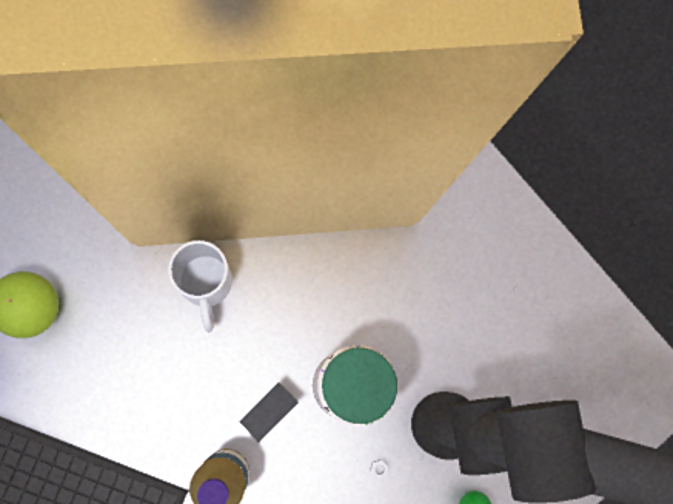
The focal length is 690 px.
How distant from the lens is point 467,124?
0.549 metres

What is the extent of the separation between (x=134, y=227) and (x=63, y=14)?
1.279 ft

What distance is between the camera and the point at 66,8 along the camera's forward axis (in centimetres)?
40.2

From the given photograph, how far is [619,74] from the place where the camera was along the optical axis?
2.027m

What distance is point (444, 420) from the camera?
30.05 inches

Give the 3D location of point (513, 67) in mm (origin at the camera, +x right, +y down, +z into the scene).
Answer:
(114, -119, 453)

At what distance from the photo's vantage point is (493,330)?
887 millimetres

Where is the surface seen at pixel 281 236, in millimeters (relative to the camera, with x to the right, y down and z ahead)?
(-72, -19, 887)

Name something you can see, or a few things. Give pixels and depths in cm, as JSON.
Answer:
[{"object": "mug", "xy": [200, 278], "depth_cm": 86.4}, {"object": "keyboard", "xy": [48, 498], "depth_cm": 78.9}]

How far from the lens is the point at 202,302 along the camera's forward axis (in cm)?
78.7

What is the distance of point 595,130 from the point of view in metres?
1.988

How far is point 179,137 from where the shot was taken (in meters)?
0.515
